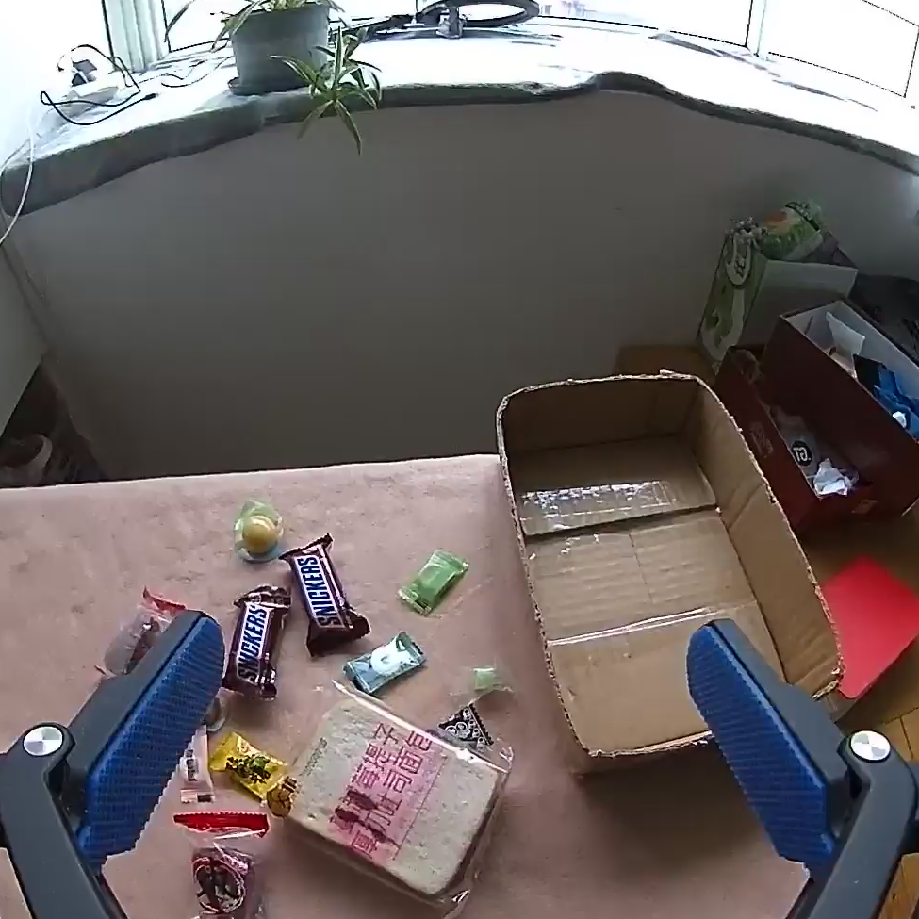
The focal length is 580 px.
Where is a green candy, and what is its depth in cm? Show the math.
Position in the image: (439, 574)
Endpoints: (410, 606), (455, 556)
Size in pixels = sqrt((455 - 410)^2 + (606 - 556)^2) = 67 px
Actual size ≈ 4.7 cm
Depth = focal length * actual size / size in pixels = 580 * 4.7 / 67 = 40.7 cm
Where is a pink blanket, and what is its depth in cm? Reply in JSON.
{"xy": [628, 897], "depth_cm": 24.5}
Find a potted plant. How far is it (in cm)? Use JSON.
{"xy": [277, 24], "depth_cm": 56.0}
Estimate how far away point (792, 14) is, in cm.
106.9
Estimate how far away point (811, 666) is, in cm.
29.8
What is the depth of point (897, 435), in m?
0.573
